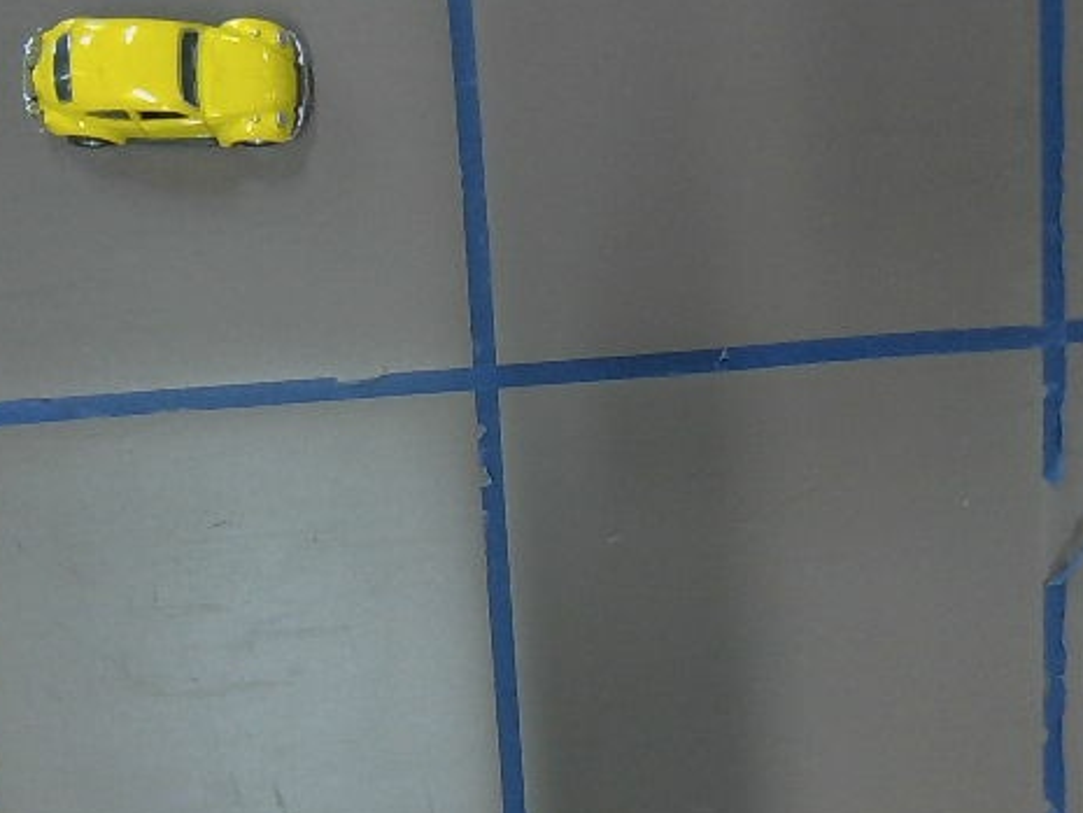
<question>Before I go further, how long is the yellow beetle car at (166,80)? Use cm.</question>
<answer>11.2 cm</answer>
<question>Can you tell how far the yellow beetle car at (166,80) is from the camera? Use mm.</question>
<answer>422 mm</answer>
